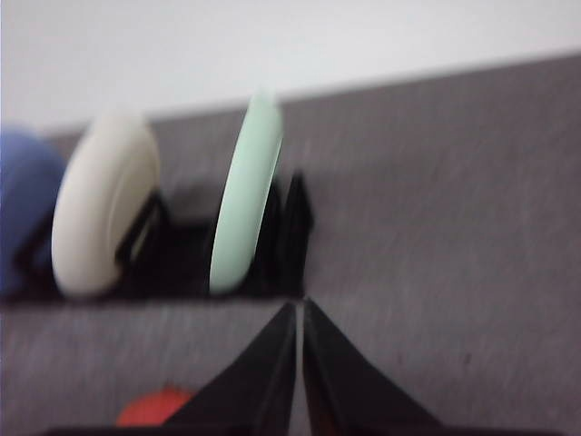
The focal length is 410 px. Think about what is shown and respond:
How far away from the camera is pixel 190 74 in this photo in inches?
29.79

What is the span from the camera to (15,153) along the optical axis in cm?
42.3

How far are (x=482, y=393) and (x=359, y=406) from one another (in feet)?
0.949

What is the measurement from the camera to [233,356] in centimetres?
37.9

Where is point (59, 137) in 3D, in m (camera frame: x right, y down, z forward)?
(-0.480, -0.159, 0.830)

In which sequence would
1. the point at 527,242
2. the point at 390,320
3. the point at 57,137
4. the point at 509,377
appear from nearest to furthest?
the point at 509,377
the point at 390,320
the point at 527,242
the point at 57,137

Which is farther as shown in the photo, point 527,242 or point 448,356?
point 527,242

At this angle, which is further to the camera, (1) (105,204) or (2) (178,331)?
(2) (178,331)

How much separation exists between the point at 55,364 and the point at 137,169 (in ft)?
0.702

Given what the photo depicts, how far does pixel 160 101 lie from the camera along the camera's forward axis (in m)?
0.800

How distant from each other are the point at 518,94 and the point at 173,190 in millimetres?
521

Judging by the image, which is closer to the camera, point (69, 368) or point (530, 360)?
point (530, 360)

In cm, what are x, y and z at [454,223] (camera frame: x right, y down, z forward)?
(16.7, 0.8, 44.1)

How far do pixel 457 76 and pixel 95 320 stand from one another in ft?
2.075

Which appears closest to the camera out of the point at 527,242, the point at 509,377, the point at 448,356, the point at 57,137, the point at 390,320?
the point at 509,377

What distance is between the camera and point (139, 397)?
1.212ft

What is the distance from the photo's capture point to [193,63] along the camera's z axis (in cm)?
74.1

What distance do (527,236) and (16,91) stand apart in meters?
0.932

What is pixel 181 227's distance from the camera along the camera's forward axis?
0.506 m

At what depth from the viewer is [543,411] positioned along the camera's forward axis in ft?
0.962

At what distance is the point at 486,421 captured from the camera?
0.296 metres

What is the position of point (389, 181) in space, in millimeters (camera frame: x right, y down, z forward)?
(115, -45, 514)

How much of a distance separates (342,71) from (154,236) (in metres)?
0.439
